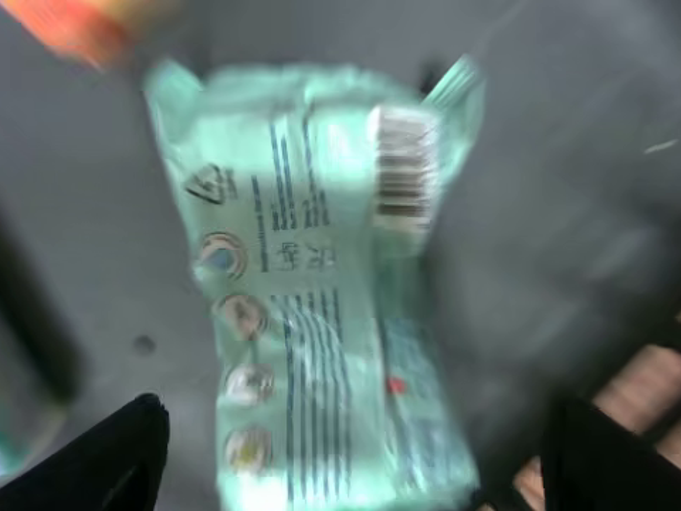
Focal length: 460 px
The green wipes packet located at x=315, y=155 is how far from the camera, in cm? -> 10.9 cm
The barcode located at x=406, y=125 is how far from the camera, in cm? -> 11.0 cm
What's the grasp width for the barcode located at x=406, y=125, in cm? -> 1.5 cm
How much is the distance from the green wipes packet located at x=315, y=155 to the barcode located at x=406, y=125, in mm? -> 23 mm
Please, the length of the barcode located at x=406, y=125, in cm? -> 3.0 cm
